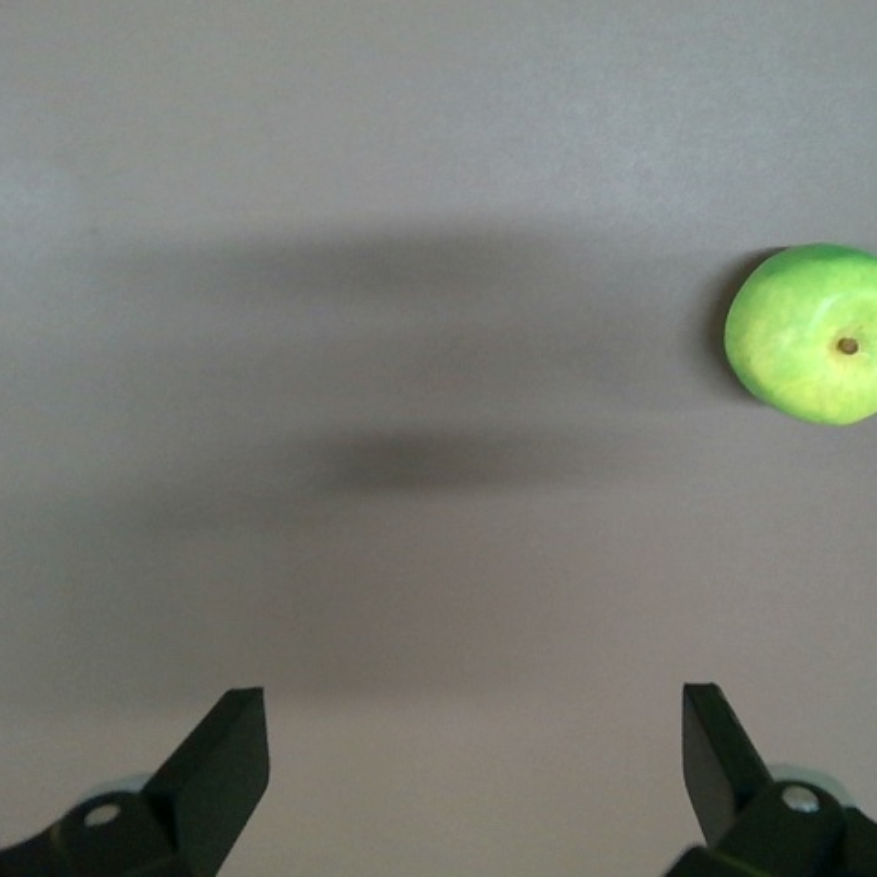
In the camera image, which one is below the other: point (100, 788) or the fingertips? Point (100, 788) appears below the fingertips in the camera image.
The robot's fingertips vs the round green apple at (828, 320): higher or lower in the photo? In the photo, the robot's fingertips appear lower than the round green apple at (828, 320).
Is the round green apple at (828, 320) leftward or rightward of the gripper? Right, that's it.
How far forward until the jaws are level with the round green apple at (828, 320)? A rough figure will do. Close to 14cm.
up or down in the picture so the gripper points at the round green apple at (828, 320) The gripper should go up.
